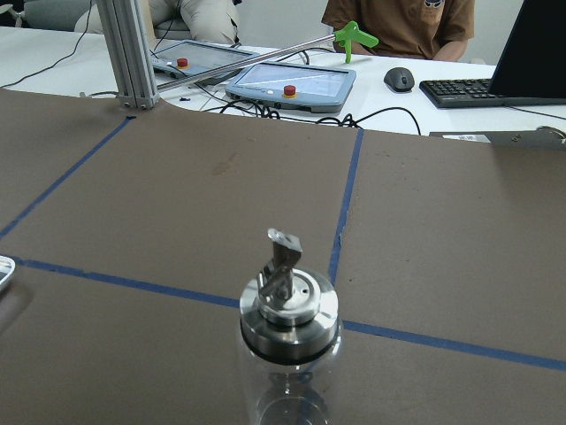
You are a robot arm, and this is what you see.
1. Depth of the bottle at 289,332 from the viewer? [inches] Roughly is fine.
Maybe 8in.
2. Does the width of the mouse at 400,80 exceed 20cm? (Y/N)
N
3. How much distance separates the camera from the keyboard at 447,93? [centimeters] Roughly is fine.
101cm from the camera.
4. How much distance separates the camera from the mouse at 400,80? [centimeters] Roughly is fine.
Estimated at 107cm.
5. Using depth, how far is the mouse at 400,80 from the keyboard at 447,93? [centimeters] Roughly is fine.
Straight line: 13cm.
